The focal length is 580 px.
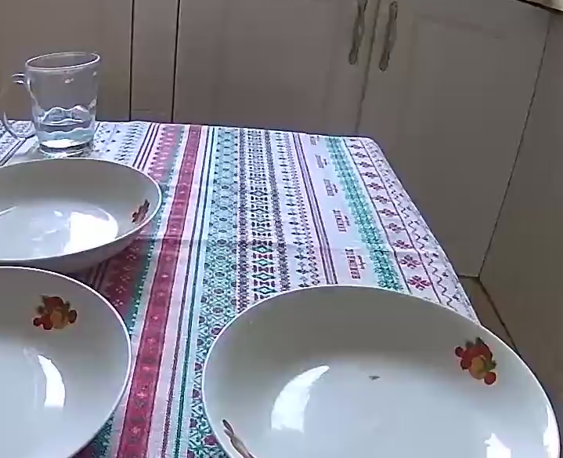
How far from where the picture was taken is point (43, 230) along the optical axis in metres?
0.446

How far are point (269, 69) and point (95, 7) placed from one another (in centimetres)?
36.7

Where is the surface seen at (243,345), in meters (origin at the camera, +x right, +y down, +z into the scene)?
(-0.020, 0.062, 0.310)

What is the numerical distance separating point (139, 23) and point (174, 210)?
0.744m

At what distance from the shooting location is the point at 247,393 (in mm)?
295

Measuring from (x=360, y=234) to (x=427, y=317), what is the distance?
0.529ft

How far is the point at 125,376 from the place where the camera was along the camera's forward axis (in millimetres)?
264

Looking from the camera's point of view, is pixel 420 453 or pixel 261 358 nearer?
pixel 420 453

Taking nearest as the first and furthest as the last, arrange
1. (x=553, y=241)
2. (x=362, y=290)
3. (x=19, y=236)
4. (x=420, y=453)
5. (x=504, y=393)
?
(x=420, y=453)
(x=504, y=393)
(x=362, y=290)
(x=19, y=236)
(x=553, y=241)

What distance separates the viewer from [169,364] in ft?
1.069

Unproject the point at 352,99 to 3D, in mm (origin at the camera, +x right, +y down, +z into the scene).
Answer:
(150, -271, 1202)

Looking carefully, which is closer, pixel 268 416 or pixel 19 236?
pixel 268 416

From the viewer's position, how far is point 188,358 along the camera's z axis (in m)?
0.332

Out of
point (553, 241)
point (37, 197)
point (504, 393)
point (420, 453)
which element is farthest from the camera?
point (553, 241)

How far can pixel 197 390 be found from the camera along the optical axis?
31.1 centimetres

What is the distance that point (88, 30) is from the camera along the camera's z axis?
1.092 m

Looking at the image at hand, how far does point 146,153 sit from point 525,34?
906mm

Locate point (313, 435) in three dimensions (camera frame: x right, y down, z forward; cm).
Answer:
(1.8, 10.5, 28.8)

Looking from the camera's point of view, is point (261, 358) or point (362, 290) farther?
point (362, 290)

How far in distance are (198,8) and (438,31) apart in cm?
47.7

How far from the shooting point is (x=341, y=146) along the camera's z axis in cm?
69.8

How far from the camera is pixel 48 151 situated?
0.599 m

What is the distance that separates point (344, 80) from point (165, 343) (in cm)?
94.1
